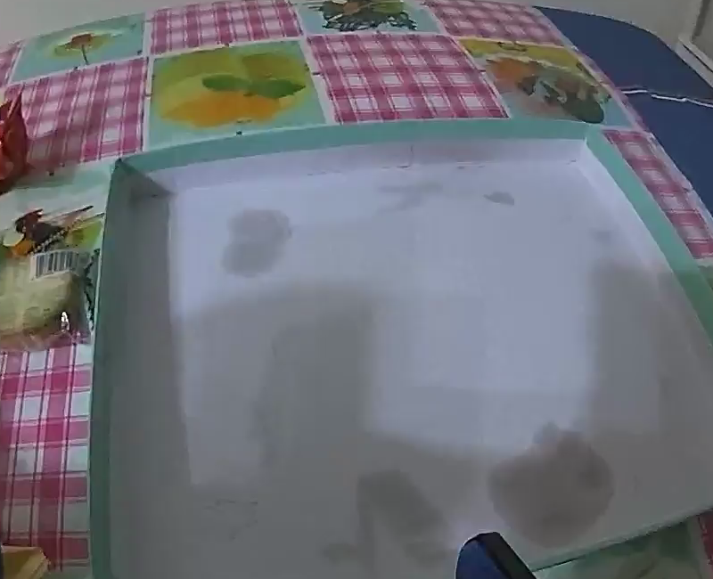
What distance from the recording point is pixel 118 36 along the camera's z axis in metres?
0.41

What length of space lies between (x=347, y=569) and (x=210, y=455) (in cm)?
7.1

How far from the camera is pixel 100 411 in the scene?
193 millimetres

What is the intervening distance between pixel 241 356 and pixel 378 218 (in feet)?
0.35

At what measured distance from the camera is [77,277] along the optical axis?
23.8cm

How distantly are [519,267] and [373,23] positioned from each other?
0.27 m

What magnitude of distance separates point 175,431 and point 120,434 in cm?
2.3

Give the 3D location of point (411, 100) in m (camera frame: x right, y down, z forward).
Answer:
(0.043, -0.131, 0.367)

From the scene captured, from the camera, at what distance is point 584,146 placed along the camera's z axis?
33.4 cm

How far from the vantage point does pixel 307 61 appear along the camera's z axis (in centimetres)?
38.9

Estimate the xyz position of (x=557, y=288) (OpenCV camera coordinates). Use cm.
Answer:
(10.5, -0.4, 27.4)

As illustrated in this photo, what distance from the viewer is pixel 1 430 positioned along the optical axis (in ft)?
0.67

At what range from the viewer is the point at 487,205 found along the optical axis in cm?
30.6

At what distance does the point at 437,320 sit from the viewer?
254mm

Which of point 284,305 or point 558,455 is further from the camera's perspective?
point 284,305

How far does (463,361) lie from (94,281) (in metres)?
0.18

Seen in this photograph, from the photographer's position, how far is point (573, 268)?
28.4 cm

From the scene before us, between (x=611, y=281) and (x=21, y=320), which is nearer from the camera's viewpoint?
(x=21, y=320)

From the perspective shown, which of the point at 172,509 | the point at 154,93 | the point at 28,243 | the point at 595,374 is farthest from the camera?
the point at 154,93

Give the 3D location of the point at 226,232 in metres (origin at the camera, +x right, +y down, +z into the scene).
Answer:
(-0.066, -0.031, 0.280)

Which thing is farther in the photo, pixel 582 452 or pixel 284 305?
pixel 284 305

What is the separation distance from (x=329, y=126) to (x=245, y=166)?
0.171ft

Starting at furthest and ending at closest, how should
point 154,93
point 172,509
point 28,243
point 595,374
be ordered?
1. point 154,93
2. point 28,243
3. point 595,374
4. point 172,509
